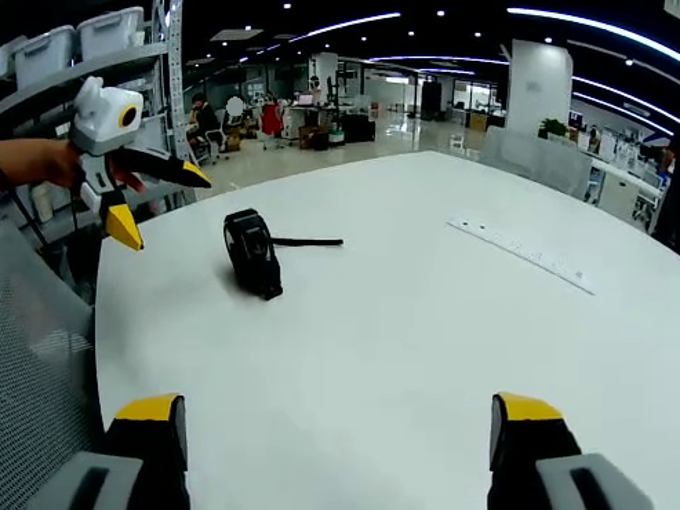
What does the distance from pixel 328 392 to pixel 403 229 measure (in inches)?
13.16

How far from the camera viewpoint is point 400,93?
17.233 ft

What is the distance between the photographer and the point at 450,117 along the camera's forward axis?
516.5cm

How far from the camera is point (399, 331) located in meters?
0.291

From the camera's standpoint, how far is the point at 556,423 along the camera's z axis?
0.068m

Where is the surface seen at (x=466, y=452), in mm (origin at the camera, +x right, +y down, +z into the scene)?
(98, 152, 171)

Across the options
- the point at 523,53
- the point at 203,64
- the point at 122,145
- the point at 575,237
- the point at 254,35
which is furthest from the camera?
the point at 203,64

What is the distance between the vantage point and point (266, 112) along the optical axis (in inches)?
184.18

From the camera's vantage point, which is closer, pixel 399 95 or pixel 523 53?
pixel 523 53

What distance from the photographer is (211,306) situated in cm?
32.2

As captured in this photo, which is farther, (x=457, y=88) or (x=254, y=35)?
(x=457, y=88)

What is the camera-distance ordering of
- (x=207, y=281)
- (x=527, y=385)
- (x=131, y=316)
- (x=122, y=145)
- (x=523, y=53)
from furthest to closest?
(x=523, y=53) → (x=207, y=281) → (x=131, y=316) → (x=122, y=145) → (x=527, y=385)

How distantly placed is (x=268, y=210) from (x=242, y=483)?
0.503 meters

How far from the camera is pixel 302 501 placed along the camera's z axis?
5.70 inches

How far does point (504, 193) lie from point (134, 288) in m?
0.871

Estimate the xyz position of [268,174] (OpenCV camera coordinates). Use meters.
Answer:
(-0.867, -0.980, 3.359)

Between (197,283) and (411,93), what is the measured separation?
20.026ft

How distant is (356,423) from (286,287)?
0.199 m

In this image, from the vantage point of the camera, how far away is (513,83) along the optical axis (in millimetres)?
3770

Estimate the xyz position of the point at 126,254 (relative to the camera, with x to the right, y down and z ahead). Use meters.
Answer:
(-0.394, -0.004, 0.432)

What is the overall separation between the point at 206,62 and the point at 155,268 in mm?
6534

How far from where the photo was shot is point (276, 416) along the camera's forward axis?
206 millimetres

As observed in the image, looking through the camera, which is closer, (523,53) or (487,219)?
(487,219)
